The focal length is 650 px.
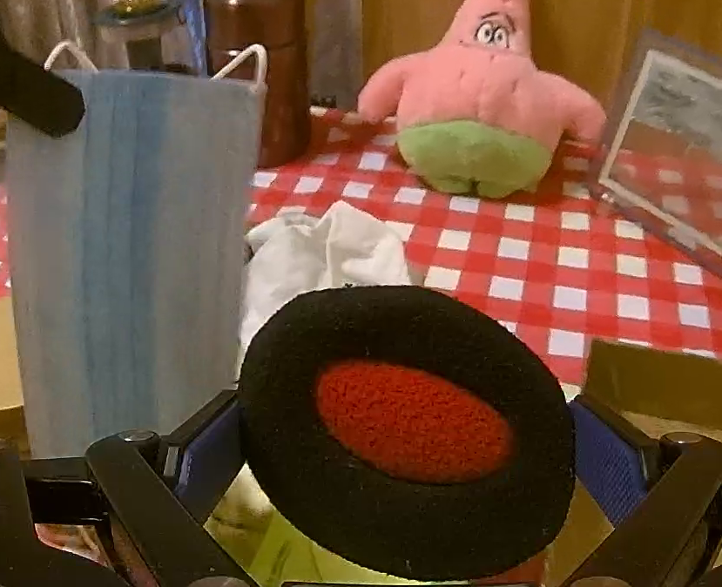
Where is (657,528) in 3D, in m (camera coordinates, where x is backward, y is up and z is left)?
(-0.071, -0.030, -0.036)

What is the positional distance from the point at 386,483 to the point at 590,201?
0.554 metres

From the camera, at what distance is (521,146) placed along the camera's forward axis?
585 millimetres

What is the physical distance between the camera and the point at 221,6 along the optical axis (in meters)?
0.602

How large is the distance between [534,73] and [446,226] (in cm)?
17.2

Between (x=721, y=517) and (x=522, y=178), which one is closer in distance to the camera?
(x=721, y=517)

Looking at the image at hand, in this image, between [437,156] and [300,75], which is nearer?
[437,156]

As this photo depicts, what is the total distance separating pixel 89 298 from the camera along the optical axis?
0.186m

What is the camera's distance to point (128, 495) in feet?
0.270

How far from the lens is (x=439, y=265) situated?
56.3cm

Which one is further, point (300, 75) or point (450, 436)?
point (300, 75)

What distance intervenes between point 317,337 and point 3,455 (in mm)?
78

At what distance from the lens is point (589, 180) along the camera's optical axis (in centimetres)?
62.0

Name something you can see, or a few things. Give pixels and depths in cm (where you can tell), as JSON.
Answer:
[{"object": "checkered desk", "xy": [629, 257], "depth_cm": 55.8}, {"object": "blue face mask", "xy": [132, 257]}]

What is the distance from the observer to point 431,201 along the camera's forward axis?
63.4 cm

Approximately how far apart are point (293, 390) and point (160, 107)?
0.297 ft

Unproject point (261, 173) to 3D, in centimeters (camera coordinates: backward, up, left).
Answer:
(-69.6, 12.9, 10.9)

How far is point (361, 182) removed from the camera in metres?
0.666
